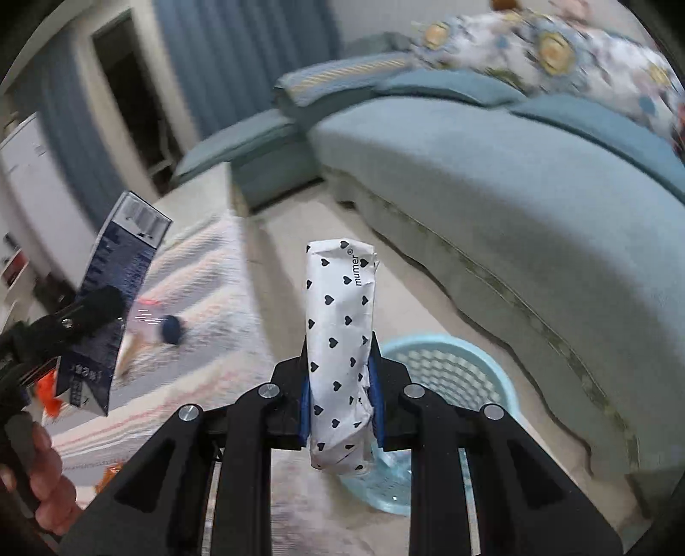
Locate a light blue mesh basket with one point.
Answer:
(454, 368)

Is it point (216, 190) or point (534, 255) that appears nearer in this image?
point (534, 255)

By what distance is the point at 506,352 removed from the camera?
0.550 meters

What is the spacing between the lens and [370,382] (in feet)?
0.310

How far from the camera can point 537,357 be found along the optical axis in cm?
41.9

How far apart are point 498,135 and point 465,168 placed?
0.166 metres

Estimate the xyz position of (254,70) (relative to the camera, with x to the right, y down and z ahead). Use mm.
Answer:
(-718, -1714, 1592)

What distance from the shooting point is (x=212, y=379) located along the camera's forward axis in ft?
0.823

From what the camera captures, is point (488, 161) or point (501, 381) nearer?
point (501, 381)

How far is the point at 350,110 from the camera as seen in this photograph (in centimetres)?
90.1

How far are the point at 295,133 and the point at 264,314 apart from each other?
1135 millimetres

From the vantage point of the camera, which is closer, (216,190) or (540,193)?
(540,193)

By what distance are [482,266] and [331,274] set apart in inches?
19.05

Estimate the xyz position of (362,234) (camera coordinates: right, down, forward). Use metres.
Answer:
(0.081, -0.170, 1.011)

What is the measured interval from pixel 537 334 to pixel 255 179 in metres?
1.320

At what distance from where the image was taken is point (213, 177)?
2.829 ft

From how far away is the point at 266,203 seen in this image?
143.4 cm

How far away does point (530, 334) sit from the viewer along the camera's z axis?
422 millimetres
